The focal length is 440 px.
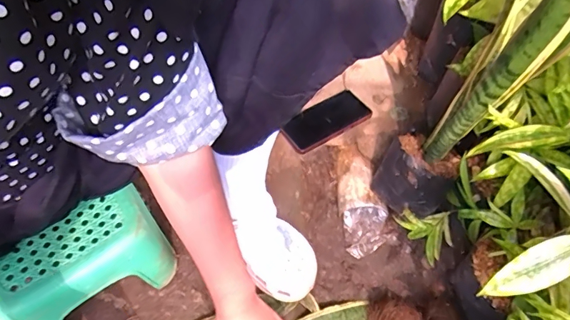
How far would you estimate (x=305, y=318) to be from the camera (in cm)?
66.9

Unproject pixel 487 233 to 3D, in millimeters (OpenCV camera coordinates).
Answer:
(275, 99, 601)

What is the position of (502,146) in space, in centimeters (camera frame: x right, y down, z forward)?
(27.5, -1.7, 56.0)

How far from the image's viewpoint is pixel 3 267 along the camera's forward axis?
0.548m

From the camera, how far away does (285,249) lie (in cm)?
65.8

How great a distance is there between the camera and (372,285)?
2.390 feet

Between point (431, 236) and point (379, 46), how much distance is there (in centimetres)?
38.8

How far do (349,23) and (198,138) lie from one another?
0.191 meters

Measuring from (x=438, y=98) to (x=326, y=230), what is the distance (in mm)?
295

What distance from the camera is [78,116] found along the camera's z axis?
1.249ft

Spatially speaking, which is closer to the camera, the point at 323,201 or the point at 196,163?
the point at 196,163

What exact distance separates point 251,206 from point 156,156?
289mm

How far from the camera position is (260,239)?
0.659 meters

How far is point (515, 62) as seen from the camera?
499mm

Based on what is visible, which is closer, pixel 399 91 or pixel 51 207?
pixel 51 207

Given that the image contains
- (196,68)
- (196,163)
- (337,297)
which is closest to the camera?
(196,68)

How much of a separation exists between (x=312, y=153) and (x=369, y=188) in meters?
0.126

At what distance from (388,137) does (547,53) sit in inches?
13.21

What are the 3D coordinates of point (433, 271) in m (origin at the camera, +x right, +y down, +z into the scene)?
(0.245, 0.185, 0.732)

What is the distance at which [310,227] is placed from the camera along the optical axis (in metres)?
0.767

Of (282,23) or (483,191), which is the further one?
(483,191)

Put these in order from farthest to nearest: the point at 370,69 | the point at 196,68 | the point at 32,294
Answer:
1. the point at 370,69
2. the point at 32,294
3. the point at 196,68

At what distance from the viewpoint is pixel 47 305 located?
541 millimetres
